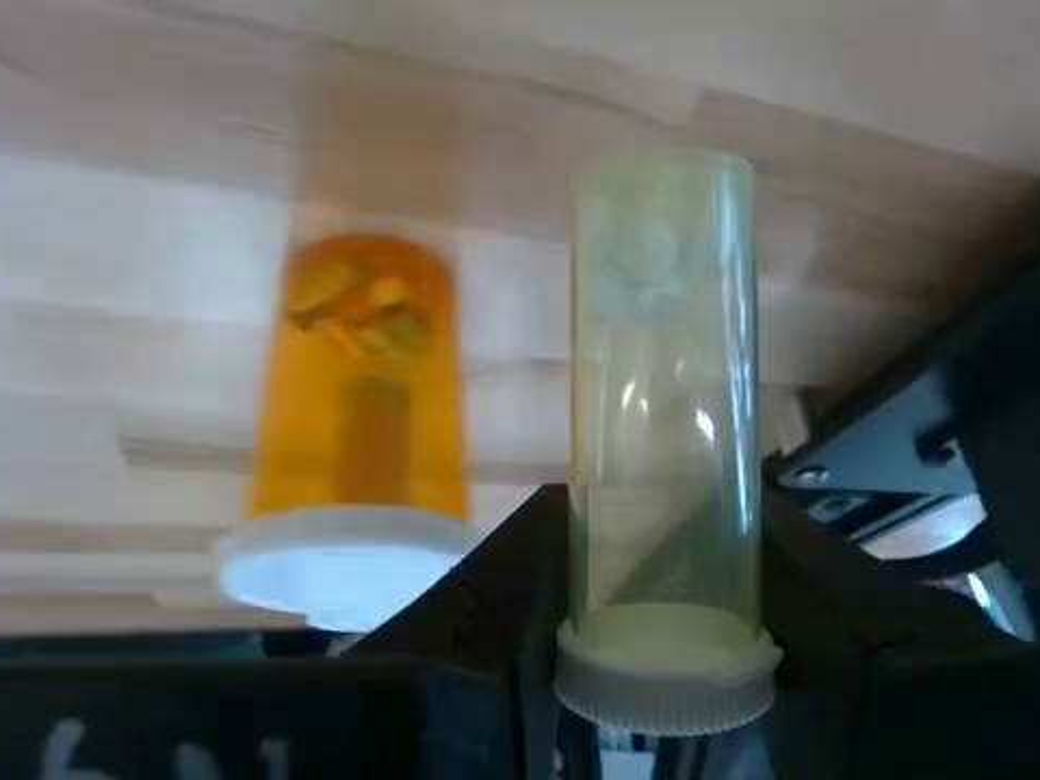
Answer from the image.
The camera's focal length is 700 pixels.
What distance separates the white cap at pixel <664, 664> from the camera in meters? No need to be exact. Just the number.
0.08
